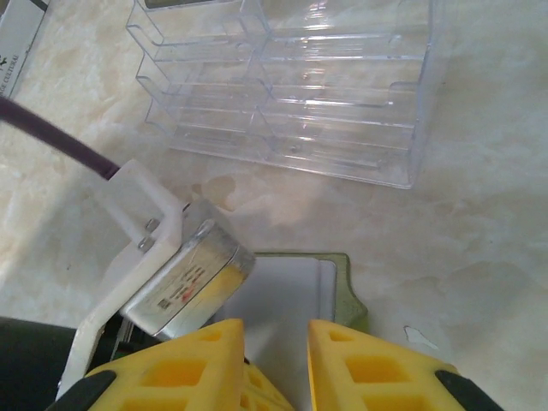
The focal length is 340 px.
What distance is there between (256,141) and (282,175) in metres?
0.037

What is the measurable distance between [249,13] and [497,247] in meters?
0.265

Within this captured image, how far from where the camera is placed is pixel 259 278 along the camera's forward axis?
208mm

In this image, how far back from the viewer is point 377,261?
183mm

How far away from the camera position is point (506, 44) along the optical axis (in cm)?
18.8

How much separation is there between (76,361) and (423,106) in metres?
0.209

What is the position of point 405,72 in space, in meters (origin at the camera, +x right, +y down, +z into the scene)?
(0.083, -0.086, 0.211)

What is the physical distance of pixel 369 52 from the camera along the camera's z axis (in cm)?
22.7

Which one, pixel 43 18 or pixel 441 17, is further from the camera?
pixel 43 18

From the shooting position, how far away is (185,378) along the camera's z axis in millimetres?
72

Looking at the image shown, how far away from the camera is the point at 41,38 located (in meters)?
0.472

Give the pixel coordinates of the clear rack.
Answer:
[291,85]

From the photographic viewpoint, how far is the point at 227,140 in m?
0.258

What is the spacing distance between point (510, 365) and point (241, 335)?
13.0 centimetres

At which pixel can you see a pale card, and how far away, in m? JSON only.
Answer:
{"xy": [282, 308], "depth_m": 0.195}

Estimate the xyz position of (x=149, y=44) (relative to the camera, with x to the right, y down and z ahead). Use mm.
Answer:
(-130, -171, 347)

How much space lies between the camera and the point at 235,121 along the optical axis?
0.854ft

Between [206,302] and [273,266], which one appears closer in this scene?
[206,302]

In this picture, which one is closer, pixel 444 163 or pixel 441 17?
pixel 444 163
